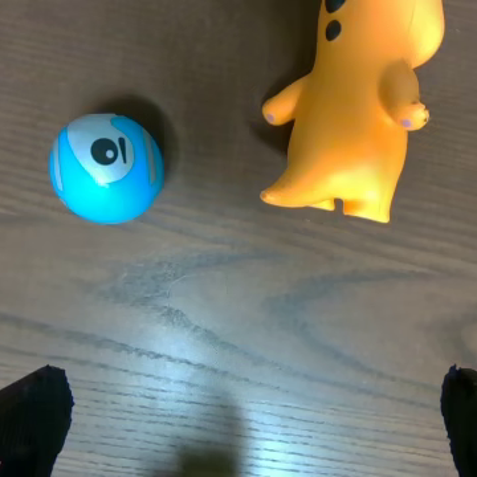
Query: How far should you strafe to line up with the blue ball? Reply in plain English.
Result: It's 7.0 centimeters to the left.
Query: In the tool frame, what's the up-or-down component of the offset to the yellow toy from the tool axis? Reply in plain English.
Result: Moving 3.8 centimeters up aligns it.
Query: What vertical jog, in the gripper's own frame, puts the fingertips in line with the blue ball? Reply in plain English.
Result: About 1.5 centimeters up.
Query: Let me know the depth of the yellow toy. Reply in plain English.
Result: About 20.9 centimeters from the camera.
Query: Is the gripper more to the left than the yellow toy is? Reply YES or NO.
Result: YES.
Query: Determine the axial distance between the fingertips and the blue ball. Reply in plain English.
Result: Close to 13.2 centimeters.
